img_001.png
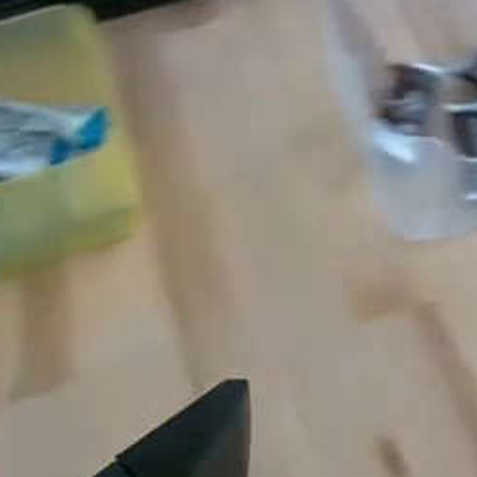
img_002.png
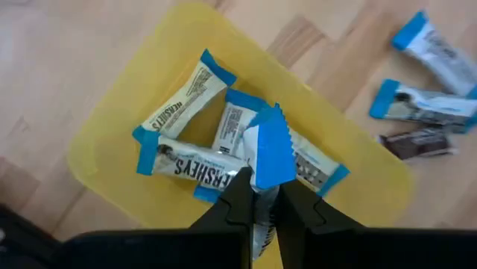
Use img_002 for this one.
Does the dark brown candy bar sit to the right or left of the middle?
right

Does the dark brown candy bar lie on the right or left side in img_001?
right

